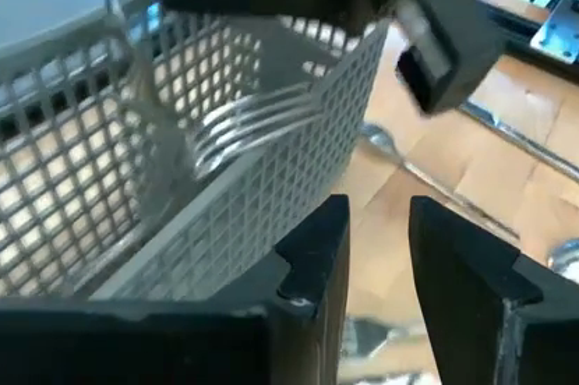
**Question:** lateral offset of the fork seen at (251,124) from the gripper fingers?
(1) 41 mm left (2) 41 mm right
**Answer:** 1

